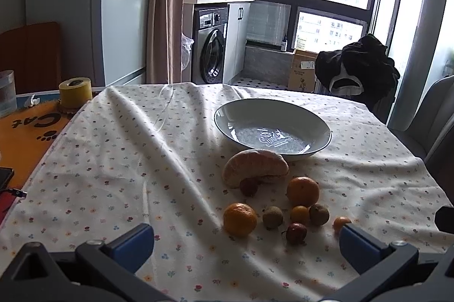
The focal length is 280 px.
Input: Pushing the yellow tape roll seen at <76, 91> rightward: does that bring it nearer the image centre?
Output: yes
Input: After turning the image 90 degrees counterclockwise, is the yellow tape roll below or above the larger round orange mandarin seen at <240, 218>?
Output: below
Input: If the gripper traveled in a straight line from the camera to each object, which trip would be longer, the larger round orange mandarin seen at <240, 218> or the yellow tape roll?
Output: the yellow tape roll
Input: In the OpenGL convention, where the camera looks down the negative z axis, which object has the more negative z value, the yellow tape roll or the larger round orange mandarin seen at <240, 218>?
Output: the yellow tape roll
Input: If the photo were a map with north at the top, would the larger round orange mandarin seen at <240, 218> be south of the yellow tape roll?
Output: yes
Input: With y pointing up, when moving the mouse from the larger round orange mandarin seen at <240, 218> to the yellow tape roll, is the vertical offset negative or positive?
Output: positive
